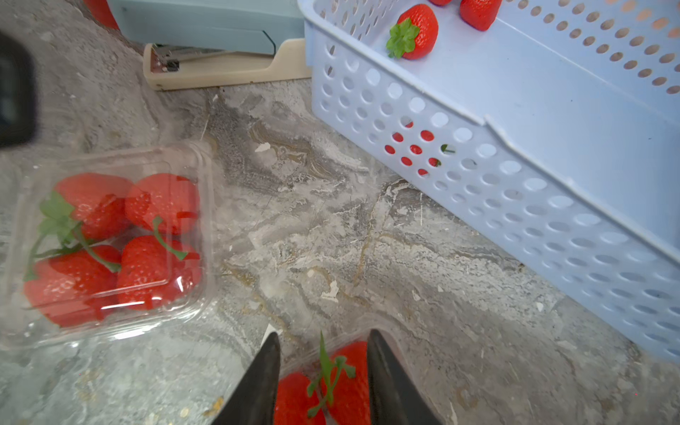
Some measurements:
**Which way is the strawberry at (414,33) from the gripper, left or right?**
right

**Which way is the container at (117,307) from the gripper, left or right?**
left

**In the gripper frame, what's the up/down move from the current aim to the strawberry at (414,33)?**
12.5 cm up

**find the forward offset of the container at (117,307) from the fingertips along the approach axis**
2.5 cm

